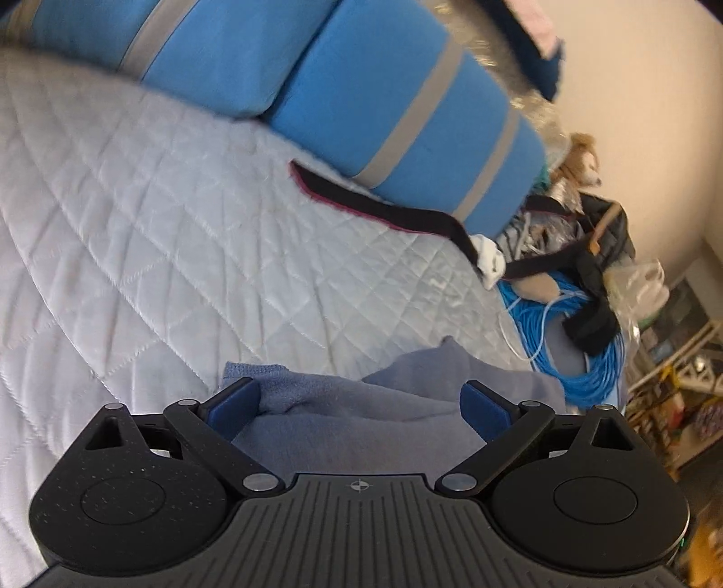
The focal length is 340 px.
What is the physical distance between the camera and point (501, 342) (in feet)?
1.79

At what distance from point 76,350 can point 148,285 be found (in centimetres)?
6.7

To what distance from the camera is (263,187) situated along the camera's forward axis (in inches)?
12.74

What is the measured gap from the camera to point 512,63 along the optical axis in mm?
549

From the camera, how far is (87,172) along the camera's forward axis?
0.604 ft

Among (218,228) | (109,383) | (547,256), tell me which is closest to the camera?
(109,383)

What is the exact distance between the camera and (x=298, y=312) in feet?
0.87

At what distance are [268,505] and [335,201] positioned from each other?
41.4 cm

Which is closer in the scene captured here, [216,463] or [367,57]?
[216,463]

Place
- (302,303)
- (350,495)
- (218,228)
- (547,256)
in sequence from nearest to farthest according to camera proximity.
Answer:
(350,495) < (218,228) < (302,303) < (547,256)

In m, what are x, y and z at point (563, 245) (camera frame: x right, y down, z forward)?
(0.518, -0.152, 0.728)

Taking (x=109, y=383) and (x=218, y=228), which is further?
(x=218, y=228)

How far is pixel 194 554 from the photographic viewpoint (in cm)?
3.9

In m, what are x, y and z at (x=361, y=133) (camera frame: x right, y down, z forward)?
(0.005, -0.259, 0.460)

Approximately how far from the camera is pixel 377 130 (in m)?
0.46

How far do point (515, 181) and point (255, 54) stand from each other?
0.58 meters

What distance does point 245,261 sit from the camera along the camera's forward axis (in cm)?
24.9

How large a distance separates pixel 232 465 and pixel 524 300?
795 mm

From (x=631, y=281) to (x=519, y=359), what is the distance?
2.573ft

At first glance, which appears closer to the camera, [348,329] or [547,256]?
[348,329]

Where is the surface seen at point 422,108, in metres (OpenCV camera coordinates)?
(0.102, -0.315, 0.466)

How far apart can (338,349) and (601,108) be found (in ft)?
4.17

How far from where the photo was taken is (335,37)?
1.182 feet
